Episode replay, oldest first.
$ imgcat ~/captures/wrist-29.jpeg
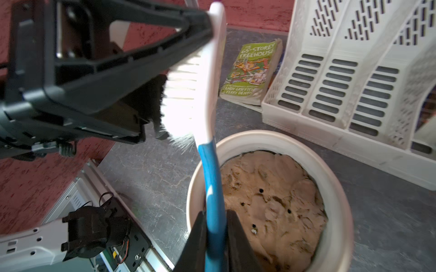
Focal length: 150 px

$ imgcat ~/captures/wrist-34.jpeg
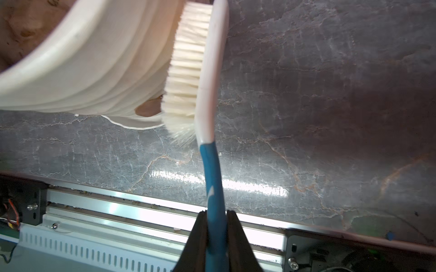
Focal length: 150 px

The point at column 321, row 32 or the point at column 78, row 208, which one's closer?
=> The point at column 321, row 32.
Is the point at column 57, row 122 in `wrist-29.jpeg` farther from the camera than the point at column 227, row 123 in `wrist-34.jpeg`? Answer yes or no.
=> No.
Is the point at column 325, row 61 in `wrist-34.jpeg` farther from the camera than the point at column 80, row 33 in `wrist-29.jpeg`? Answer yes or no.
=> Yes.
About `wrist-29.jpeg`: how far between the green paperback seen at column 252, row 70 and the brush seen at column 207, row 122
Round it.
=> 43 cm.
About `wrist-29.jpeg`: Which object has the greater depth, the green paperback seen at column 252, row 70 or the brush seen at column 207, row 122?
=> The green paperback.
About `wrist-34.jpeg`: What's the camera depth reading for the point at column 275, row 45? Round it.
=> 21 cm.
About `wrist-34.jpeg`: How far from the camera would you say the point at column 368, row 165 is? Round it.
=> 20 cm.
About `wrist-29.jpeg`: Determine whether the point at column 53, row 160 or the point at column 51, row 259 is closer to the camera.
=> The point at column 51, row 259.
